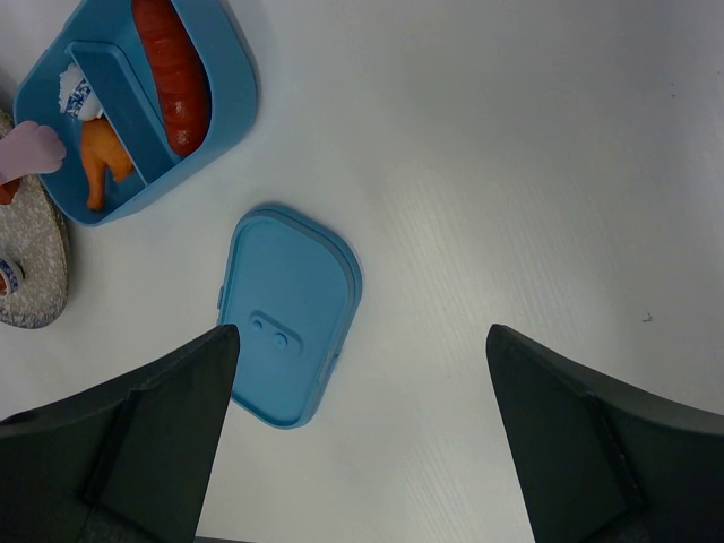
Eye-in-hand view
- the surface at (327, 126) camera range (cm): 26
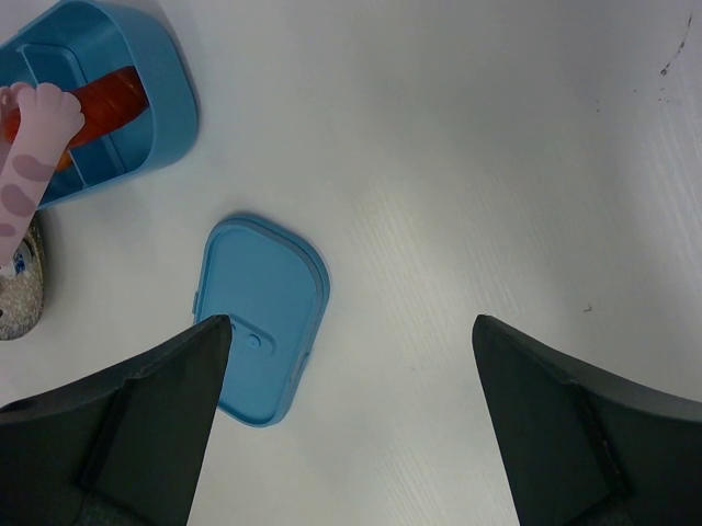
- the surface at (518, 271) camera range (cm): 24
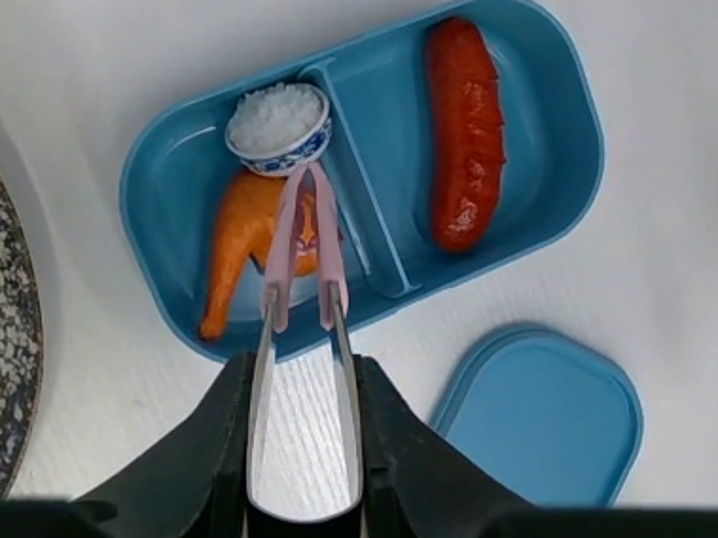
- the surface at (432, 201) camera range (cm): 31
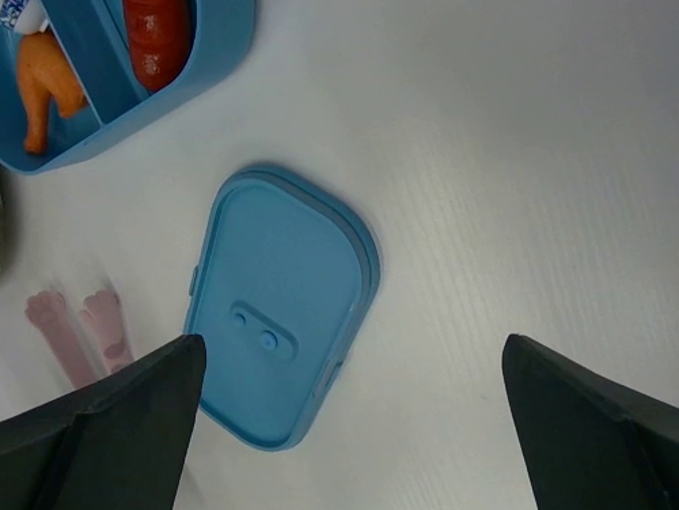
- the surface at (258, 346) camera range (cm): 31
